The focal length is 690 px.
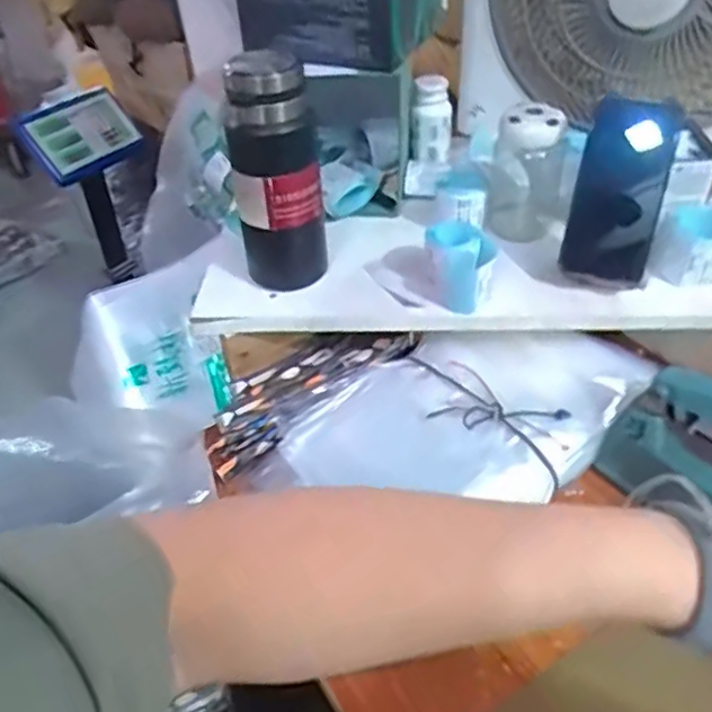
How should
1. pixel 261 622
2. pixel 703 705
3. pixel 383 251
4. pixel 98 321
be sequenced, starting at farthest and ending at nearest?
pixel 98 321 > pixel 383 251 > pixel 703 705 > pixel 261 622

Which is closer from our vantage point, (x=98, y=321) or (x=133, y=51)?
(x=98, y=321)

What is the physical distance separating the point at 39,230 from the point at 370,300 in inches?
59.96

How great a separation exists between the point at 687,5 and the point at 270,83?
1.381 feet

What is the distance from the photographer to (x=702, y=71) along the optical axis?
75.3 centimetres

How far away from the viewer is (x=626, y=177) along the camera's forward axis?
626 millimetres

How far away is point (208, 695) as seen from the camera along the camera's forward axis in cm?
67.3

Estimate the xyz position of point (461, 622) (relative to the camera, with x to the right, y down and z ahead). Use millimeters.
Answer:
(38, 96, 247)

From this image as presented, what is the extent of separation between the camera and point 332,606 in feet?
0.802

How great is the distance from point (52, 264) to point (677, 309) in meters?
1.669

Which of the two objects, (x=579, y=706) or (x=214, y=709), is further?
(x=214, y=709)

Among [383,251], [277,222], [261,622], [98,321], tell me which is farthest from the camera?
[98,321]

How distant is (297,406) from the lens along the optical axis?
2.167 ft

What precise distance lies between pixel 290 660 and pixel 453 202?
21.48 inches

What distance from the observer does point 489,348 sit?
27.34 inches

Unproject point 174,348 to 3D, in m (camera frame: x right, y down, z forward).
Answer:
(-0.286, -0.012, 1.079)

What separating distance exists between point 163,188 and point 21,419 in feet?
3.235

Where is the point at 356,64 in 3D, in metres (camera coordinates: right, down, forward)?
(0.001, -0.297, 0.700)

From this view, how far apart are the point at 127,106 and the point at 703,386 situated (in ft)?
4.734

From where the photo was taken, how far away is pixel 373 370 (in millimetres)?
680

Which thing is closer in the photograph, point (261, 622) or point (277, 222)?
point (261, 622)

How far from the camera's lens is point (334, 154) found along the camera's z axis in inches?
32.22

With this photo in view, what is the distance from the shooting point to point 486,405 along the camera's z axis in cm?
62.7
